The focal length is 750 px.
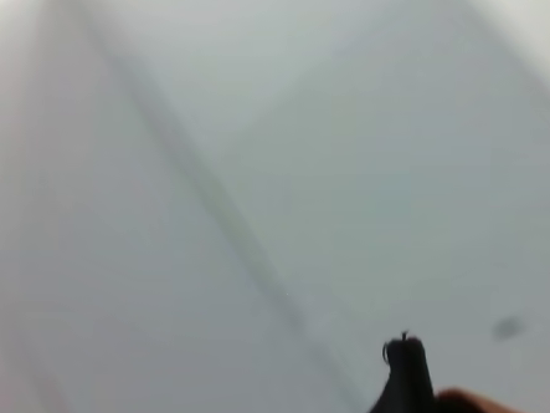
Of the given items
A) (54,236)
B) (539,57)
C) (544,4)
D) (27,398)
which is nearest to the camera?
(27,398)

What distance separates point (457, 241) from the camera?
896 mm

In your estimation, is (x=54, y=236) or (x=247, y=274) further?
(x=247, y=274)

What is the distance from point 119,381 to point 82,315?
71mm

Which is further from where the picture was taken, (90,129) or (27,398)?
(90,129)

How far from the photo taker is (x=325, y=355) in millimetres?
925

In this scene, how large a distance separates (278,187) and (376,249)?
0.15 meters

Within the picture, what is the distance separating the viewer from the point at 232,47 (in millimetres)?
1014

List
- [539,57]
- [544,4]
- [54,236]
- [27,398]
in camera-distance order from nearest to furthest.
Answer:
[27,398] < [54,236] < [539,57] < [544,4]

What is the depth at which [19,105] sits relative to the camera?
2.627ft

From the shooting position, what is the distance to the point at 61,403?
635mm

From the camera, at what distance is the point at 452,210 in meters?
0.90

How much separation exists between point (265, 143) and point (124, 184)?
21.6 centimetres

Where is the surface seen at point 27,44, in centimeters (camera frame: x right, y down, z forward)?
(-28.7, -18.9, 87.1)

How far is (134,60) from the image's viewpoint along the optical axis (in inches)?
39.39

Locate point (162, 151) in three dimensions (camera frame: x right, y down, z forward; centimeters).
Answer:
(-14.4, -7.1, 95.6)

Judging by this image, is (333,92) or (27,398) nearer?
(27,398)

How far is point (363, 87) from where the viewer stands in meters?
0.95

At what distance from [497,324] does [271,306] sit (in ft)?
0.85

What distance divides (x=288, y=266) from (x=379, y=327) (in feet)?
0.45

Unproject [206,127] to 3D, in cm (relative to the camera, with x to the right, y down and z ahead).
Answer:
(-9.2, -10.7, 101.6)

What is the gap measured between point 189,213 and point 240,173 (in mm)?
105

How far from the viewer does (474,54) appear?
90.2 cm
